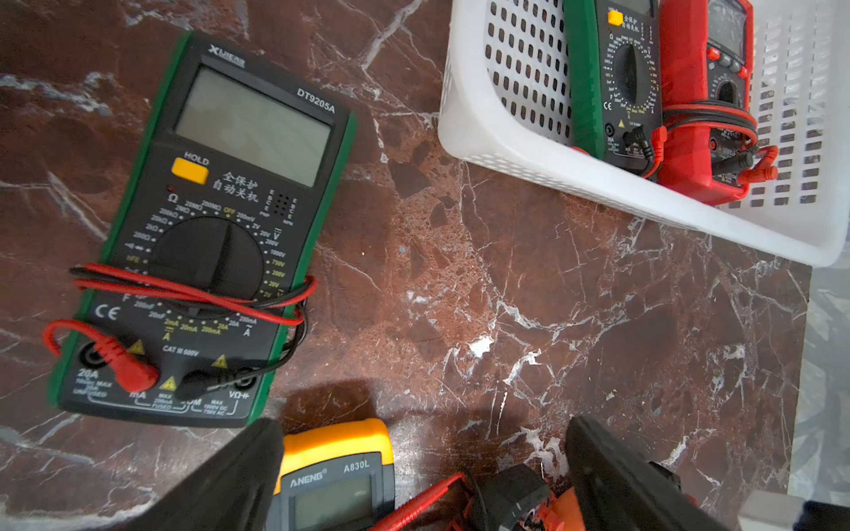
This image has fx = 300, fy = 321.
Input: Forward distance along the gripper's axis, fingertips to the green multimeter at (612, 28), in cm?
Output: In the pointing direction, the distance still to close between the jaws and the green multimeter at (612, 28) is 21.8 centimetres.
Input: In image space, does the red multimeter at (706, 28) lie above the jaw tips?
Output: Yes.
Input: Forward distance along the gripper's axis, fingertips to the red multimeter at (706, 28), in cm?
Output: In the pointing direction, the distance still to close between the jaws and the red multimeter at (706, 28) is 22.8 centimetres.
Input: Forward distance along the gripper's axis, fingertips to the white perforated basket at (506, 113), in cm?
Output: In the pointing direction, the distance still to close between the jaws and the white perforated basket at (506, 113) is 6.2 centimetres.
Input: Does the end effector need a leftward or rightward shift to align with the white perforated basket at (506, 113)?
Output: To reach the white perforated basket at (506, 113), the hand has to go right.
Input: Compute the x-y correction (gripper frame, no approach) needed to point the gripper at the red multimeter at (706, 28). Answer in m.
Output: To center the red multimeter at (706, 28) on the tool axis, the gripper moves 0.226 metres to the right and 0.138 metres up.
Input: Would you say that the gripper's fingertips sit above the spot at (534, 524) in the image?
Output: Yes.
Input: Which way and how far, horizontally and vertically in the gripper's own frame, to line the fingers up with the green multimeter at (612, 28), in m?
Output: The alignment correction needed for the green multimeter at (612, 28) in the end effector's frame is 0.146 metres to the right and 0.136 metres up.
